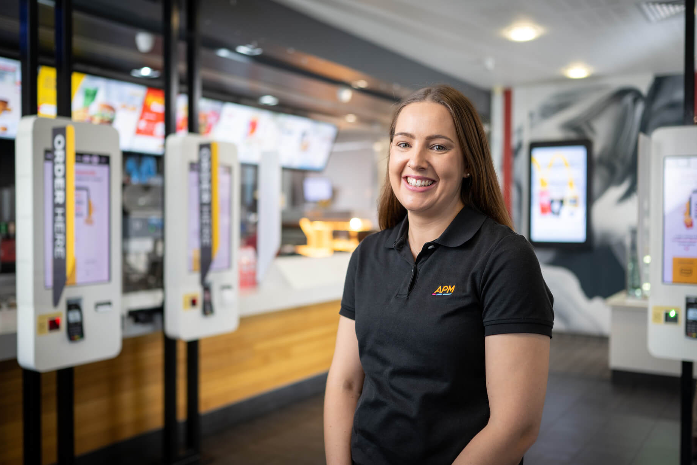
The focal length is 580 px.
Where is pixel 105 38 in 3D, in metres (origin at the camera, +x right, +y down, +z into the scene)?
(-1.66, -1.33, 3.98)

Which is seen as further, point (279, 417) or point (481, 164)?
point (279, 417)

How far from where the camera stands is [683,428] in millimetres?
2660

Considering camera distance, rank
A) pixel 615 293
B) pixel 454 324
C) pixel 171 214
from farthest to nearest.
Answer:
1. pixel 615 293
2. pixel 171 214
3. pixel 454 324

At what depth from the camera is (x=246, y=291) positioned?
4142 mm

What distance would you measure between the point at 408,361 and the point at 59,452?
7.20 ft

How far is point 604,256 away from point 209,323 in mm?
5195

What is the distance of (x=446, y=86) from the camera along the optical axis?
1.32 metres

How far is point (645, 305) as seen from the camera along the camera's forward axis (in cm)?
503

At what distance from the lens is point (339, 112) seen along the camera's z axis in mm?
6888

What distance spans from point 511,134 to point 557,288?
6.68 feet

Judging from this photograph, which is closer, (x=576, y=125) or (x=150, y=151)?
(x=150, y=151)

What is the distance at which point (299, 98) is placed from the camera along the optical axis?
600 centimetres

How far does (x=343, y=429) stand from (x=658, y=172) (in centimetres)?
205

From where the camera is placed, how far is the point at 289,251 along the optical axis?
713 cm

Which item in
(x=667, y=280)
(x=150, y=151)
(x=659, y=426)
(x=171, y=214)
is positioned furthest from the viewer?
(x=150, y=151)

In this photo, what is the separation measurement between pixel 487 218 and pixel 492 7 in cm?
355

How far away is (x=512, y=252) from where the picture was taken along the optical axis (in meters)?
1.17

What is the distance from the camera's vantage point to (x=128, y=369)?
3.35 metres

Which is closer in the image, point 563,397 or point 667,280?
point 667,280

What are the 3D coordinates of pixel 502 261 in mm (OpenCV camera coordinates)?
(306, 58, 1160)

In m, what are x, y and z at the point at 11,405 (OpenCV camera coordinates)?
(-1.63, 0.84, 2.81)

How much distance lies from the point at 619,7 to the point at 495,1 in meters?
0.95
